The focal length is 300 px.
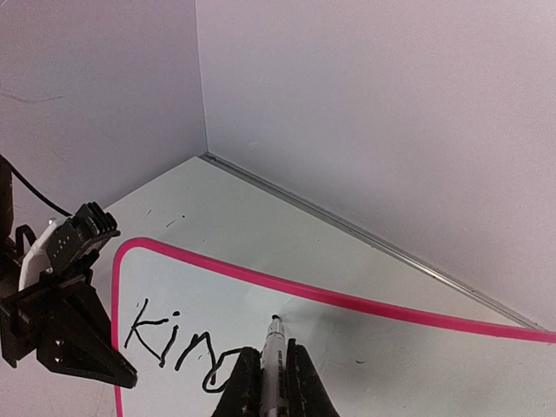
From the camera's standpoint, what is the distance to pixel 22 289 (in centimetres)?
15.9

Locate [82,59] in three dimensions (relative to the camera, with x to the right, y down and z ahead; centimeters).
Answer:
(-33.9, -26.8, 41.7)

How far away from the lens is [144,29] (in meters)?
0.483

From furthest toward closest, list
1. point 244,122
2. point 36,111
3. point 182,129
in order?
point 182,129 > point 244,122 > point 36,111

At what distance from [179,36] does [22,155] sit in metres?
0.399

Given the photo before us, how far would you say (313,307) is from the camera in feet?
0.483

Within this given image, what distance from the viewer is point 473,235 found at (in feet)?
1.331

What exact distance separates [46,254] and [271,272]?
339mm

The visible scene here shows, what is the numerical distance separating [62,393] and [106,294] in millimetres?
177

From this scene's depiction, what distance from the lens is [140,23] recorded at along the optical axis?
46.8 cm

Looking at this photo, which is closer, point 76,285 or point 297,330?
point 297,330

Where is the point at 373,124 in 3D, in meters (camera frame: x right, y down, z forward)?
(0.160, -0.132, 0.439)

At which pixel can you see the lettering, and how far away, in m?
(173, 338), 0.171 m

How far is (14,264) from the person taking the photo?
180 millimetres

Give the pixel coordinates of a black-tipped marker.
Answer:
[274, 347]

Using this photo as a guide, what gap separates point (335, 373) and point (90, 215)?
17.3 centimetres

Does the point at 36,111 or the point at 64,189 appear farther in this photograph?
the point at 64,189

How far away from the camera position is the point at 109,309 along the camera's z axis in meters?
0.394

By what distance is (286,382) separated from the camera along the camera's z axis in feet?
0.233
